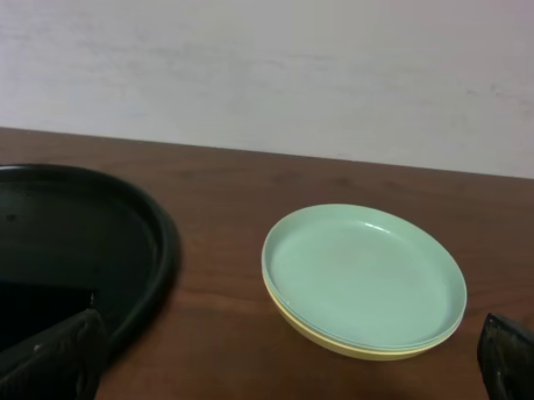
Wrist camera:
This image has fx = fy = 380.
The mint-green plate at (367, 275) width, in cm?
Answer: approx. 18.2 centimeters
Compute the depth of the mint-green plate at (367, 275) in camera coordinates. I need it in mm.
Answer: approx. 369 millimeters
